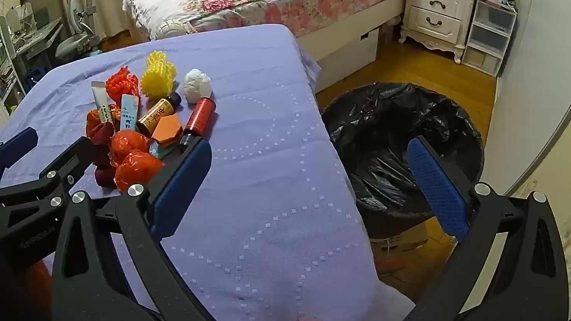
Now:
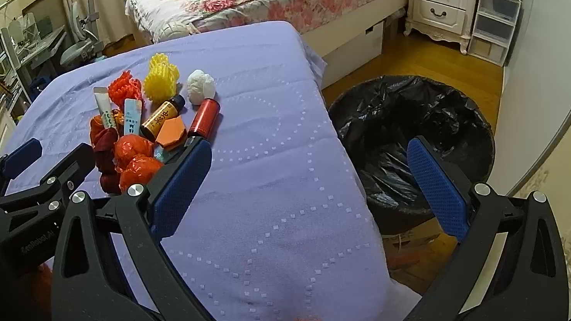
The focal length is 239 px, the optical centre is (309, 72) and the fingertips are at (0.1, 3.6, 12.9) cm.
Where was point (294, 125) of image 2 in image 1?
[287, 126]
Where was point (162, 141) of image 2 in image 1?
[158, 137]
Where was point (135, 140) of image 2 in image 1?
[131, 136]
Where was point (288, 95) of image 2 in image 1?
[283, 98]
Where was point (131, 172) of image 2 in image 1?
[127, 166]
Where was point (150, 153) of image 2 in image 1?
[145, 148]
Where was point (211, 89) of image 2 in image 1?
[207, 88]
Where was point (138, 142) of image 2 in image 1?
[134, 138]
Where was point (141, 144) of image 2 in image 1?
[138, 140]
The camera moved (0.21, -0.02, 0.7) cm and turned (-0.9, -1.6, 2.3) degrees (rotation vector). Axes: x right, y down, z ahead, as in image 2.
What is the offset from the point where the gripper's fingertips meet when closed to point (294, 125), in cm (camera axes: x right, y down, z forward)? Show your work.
Match in image 1: (287, 126)
Lens distortion: small
Corrected for the turn = (287, 126) rotated by (0.9, 1.6, -2.3) degrees = (296, 123)
Disparity in x = 296 − 294 = 2 px, too small to triangulate
Depth by eye ≈ 24.3 cm
Right of the camera = (x − centre x) × depth ÷ focal length = (294 − 309) × 24.3 ÷ 239 = -1.5 cm
Down from the camera = (y − centre y) × depth ÷ focal length = (125 − 72) × 24.3 ÷ 239 = 5.4 cm
From the fingertips = (right, down, depth) − fingertips = (-1.5, 5.4, 24.3) − (0.1, 3.6, 12.9) = (-1.6, 1.8, 11.4) cm
Is that point where the fingertips would close? no
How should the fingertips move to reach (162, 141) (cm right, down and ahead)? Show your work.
Match in image 1: (158, 137)
Lens distortion: too large to triangulate
Depth by eye ≈ 20.0 cm
Right of the camera ≈ -14.8 cm
Down from the camera ≈ 6.9 cm
From the fingertips = (right, down, depth) − fingertips = (-14.8, 6.9, 20.0) − (0.1, 3.6, 12.9) = (-14.9, 3.3, 7.1) cm
Is that point where the fingertips would close? no
